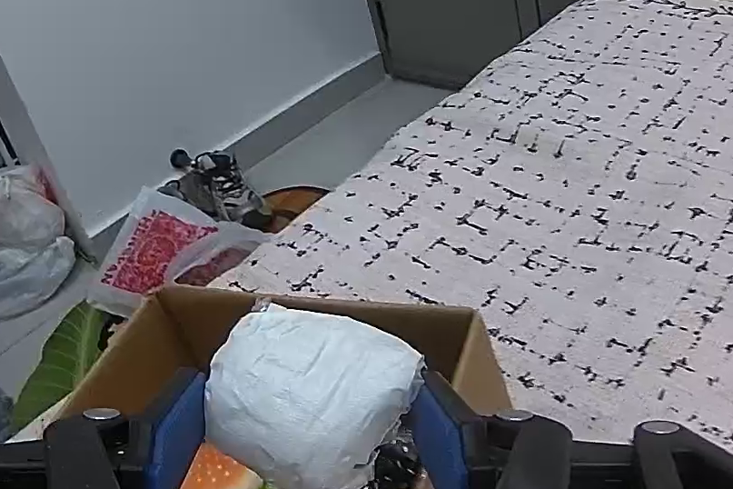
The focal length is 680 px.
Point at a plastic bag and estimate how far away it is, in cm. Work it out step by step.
Position in the image: (306, 394)
Opposite edges: (260, 475), (346, 317)
Size in pixels = √((346 - 260)² + (475 - 317)²) = 180 px
True size ≈ 3.6 cm
Depth = focal length · true size / size in pixels = 680 · 3.6 / 180 = 13.6 cm
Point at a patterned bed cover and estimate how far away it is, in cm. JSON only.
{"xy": [730, 217], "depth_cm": 33.8}
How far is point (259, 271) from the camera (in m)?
0.432
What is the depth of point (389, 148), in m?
0.519
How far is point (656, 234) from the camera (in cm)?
35.2
